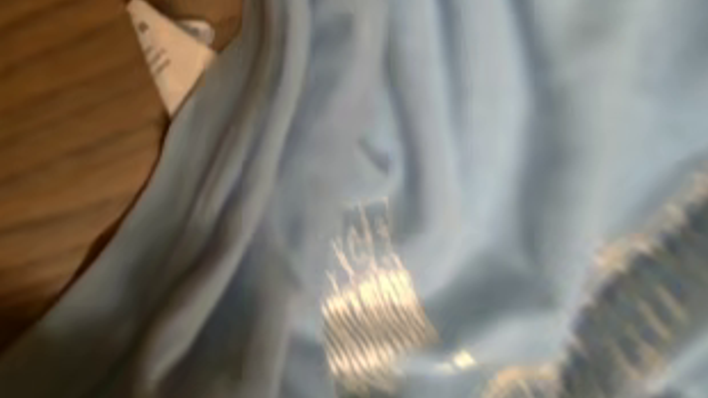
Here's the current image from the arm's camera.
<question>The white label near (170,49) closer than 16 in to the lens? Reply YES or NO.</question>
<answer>YES</answer>
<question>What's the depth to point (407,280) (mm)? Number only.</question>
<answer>201</answer>
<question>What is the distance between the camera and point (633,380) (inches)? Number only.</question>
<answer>9.2</answer>
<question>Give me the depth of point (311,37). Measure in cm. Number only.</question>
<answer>17.2</answer>
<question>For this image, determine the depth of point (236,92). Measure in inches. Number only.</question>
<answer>6.7</answer>
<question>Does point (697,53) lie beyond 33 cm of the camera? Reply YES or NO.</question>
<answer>NO</answer>
